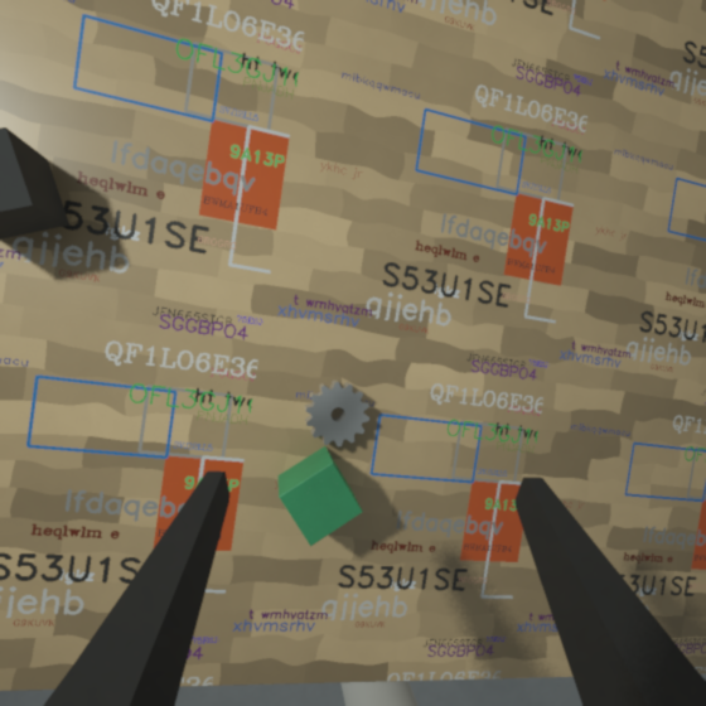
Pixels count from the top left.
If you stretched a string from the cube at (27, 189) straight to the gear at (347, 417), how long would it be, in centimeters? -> 20.5
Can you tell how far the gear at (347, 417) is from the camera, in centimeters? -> 26.0
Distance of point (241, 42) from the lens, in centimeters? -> 24.7
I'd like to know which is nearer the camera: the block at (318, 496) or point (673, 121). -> block at (318, 496)
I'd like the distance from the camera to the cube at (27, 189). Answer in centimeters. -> 19.7
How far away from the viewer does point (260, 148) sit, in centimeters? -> 25.2
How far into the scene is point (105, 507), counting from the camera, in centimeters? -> 24.5
